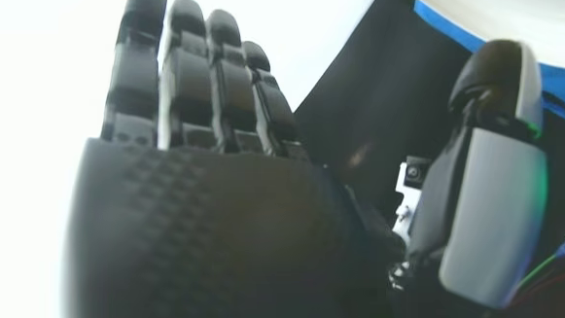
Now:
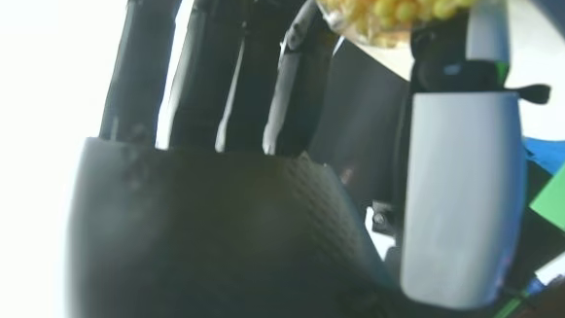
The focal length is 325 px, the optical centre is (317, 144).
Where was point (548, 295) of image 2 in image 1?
out of view
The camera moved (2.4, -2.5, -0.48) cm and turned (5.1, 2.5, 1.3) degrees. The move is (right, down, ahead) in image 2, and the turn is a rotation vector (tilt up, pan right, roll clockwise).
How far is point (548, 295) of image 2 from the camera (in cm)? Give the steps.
Match in image 1: out of view, so can't triangulate
Estimated depth ≈ 50.1 cm
